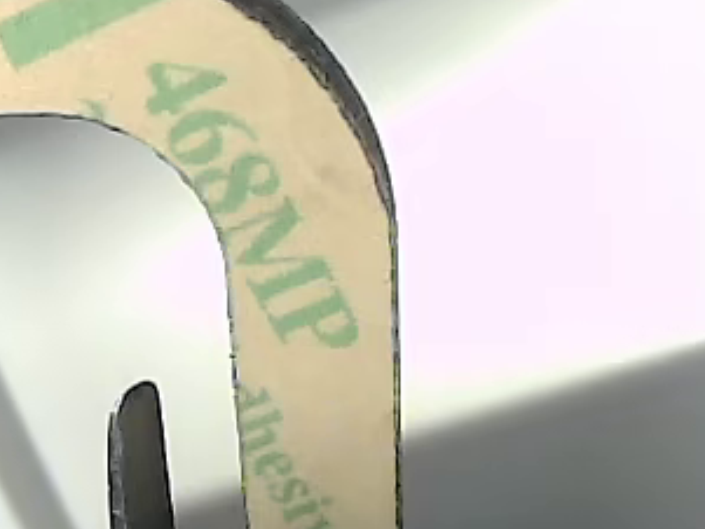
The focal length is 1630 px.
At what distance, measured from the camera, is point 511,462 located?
0.290m

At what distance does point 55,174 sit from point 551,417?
0.324ft

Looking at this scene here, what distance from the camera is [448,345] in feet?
0.931

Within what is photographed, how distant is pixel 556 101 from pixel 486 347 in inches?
1.82

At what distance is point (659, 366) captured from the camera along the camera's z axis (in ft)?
0.908

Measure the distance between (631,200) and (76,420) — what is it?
11.4 cm

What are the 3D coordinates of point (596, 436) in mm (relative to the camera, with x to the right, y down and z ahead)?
(43, 30, 284)

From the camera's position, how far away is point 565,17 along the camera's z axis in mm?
258

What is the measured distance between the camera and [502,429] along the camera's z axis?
28.8 cm

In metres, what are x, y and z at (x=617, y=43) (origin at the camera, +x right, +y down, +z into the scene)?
(0.043, -0.036, 0.258)

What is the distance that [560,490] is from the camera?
0.948ft

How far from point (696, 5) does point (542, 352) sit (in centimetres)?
6.7

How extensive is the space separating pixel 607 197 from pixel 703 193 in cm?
1.6

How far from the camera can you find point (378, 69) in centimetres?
26.9

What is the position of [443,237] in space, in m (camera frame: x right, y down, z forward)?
(0.016, -0.005, 0.277)

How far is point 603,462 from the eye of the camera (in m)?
0.285

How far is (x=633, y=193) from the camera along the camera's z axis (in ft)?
0.874
